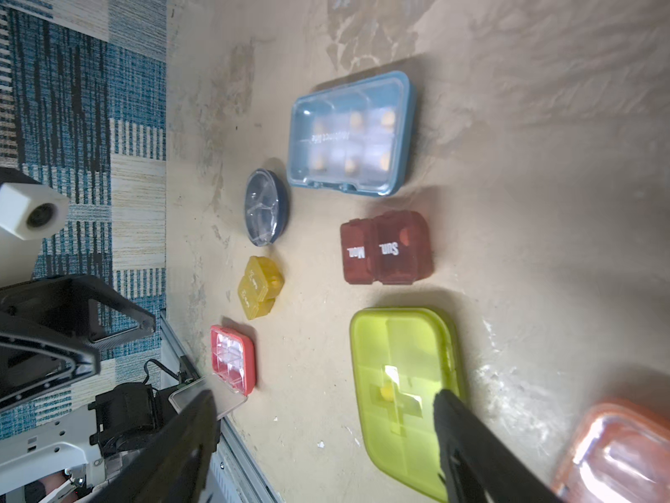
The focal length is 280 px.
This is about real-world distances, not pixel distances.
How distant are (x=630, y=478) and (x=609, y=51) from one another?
15.7 cm

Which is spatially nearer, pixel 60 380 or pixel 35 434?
pixel 60 380

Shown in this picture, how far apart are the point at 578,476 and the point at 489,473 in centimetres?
9.5

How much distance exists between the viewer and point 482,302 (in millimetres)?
156

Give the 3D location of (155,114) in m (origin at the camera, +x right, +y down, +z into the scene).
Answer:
(-0.424, -0.301, 0.647)

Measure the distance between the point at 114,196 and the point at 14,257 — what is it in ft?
1.729

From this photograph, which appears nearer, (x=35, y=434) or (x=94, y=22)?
(x=35, y=434)

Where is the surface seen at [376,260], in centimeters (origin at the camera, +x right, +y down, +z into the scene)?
(2.6, 0.5, 17.7)

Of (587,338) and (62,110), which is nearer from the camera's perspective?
(587,338)

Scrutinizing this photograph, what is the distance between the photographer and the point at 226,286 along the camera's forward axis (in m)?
0.409

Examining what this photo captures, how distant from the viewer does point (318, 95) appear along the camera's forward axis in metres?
0.215

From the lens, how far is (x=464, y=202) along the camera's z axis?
16.1cm

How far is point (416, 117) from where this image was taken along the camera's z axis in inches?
7.02

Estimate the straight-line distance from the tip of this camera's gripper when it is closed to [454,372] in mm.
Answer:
95

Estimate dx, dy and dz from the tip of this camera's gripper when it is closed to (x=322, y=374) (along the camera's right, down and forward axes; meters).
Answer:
(-0.009, 0.054, 0.162)

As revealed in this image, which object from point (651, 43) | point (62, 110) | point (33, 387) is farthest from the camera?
point (62, 110)

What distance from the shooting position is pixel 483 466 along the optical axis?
0.070 m

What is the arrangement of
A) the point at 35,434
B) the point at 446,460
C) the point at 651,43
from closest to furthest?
the point at 446,460 → the point at 651,43 → the point at 35,434

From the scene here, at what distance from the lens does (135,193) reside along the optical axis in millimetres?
651

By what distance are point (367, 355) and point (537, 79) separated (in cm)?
16.9

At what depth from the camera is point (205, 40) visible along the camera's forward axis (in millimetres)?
428

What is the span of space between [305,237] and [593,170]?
19.9cm

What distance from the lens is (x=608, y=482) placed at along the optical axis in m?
0.116

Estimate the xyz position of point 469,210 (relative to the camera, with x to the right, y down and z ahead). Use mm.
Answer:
(74, -21, 159)

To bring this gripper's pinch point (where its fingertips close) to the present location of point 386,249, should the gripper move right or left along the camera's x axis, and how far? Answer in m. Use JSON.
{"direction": "right", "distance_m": 0.034}

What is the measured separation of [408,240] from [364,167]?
0.192 ft

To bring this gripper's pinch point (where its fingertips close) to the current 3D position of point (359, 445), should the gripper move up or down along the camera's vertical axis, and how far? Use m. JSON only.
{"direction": "down", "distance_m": 0.095}
